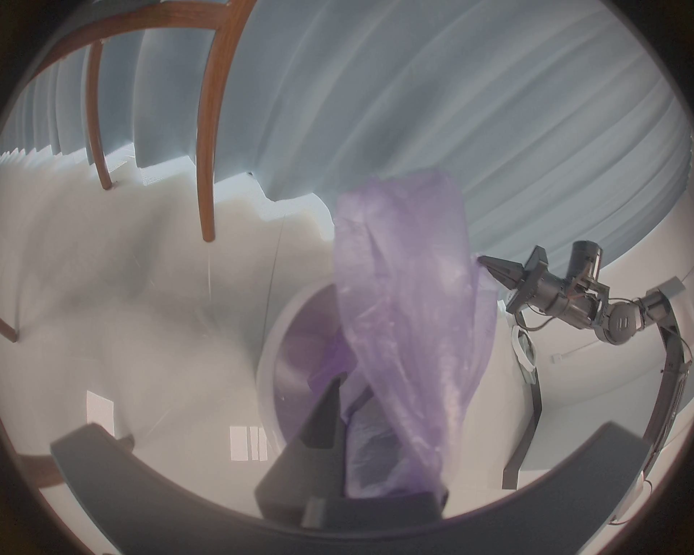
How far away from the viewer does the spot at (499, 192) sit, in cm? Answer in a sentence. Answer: The scene depth at the spot at (499, 192) is 46.3 centimetres.
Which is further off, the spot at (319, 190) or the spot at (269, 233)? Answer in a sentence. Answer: Given the spot at (319, 190) and the spot at (269, 233), the farther one from the lens is the spot at (319, 190).
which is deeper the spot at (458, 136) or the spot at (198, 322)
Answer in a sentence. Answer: Checking the spot at (458, 136) against the spot at (198, 322), the farther from the camera turns out to be the spot at (458, 136).
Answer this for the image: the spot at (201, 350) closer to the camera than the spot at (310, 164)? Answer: yes
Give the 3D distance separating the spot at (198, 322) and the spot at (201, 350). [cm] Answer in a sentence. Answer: The real-world distance between the spot at (198, 322) and the spot at (201, 350) is approximately 5.1 centimetres.
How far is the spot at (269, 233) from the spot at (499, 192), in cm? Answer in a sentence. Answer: The distance from the spot at (269, 233) to the spot at (499, 192) is 70.5 centimetres.
